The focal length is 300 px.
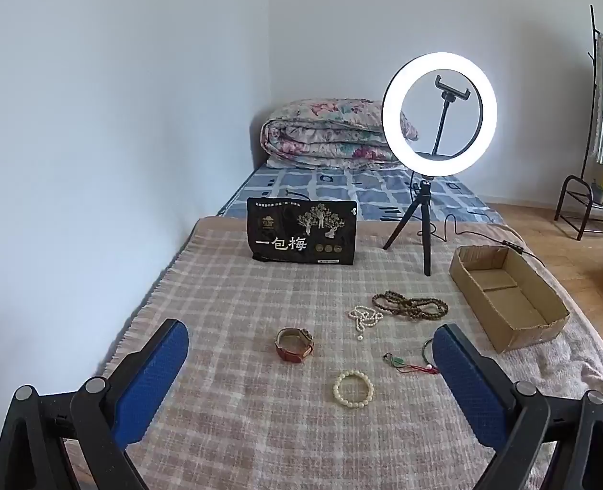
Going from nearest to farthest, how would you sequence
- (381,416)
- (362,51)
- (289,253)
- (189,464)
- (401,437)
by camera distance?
(189,464) < (401,437) < (381,416) < (289,253) < (362,51)

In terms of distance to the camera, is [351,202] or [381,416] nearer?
[381,416]

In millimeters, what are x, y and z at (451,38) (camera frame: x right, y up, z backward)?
(932, 1287, -1332)

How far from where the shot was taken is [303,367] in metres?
0.418

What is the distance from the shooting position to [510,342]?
0.371 meters

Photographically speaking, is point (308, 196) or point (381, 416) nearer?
point (381, 416)

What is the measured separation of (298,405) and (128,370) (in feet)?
1.125

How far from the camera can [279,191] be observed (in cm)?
111.8

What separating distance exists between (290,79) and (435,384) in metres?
1.741

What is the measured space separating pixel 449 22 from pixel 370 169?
118.4cm

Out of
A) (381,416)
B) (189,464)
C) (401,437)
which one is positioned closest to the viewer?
(189,464)

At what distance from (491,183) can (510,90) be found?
2.319ft

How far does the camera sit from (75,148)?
13.00 inches

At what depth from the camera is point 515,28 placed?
1.176 meters

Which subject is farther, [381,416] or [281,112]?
[281,112]

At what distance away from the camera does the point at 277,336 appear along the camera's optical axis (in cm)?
45.2

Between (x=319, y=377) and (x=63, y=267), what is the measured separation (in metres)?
0.412

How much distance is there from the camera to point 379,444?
0.301m

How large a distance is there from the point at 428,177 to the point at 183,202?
23.31 inches

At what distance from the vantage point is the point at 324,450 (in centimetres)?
30.2

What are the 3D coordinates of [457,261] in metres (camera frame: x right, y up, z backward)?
(0.320, -0.035, -0.548)

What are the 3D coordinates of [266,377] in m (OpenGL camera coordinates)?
(-0.052, -0.194, -0.402)

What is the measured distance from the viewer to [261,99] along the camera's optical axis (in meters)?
1.430
